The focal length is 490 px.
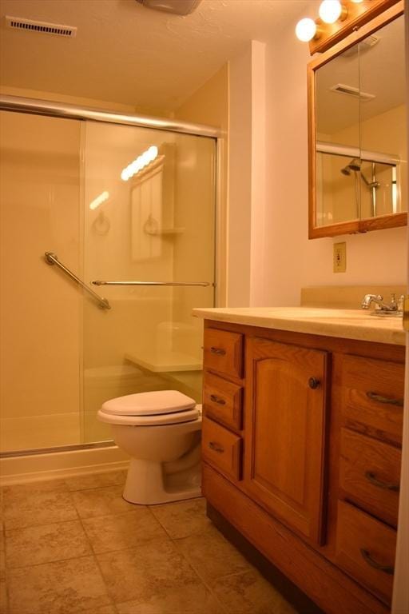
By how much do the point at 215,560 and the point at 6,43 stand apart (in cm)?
261

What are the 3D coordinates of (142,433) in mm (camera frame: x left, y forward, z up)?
(255, 2035, -523)

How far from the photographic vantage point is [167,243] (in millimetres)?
2873

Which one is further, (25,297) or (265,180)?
(25,297)

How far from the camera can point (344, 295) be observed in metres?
1.89

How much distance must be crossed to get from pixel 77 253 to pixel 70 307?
0.37 m

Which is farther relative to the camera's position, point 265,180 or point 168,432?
point 265,180

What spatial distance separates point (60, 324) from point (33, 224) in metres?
0.68

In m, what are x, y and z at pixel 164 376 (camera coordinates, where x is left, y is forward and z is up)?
(0.23, 2.78, -0.39)

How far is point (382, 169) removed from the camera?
5.57 feet

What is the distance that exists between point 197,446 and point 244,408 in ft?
2.33

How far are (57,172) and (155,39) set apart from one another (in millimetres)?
1178

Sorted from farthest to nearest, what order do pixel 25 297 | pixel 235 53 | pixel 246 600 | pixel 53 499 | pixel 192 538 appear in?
pixel 25 297 > pixel 235 53 > pixel 53 499 > pixel 192 538 > pixel 246 600

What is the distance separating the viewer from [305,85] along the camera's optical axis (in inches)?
86.5

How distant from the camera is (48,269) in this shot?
3.27 metres

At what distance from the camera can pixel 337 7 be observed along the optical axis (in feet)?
6.09

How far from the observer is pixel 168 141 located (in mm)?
2783

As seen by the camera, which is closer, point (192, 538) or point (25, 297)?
point (192, 538)

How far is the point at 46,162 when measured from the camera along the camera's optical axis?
325 centimetres

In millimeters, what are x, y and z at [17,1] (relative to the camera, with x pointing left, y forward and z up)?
(823, 2166, 1339)

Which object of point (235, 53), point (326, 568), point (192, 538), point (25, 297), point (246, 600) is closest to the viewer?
point (326, 568)

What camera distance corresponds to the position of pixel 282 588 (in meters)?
1.46

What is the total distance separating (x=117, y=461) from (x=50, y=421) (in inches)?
31.2
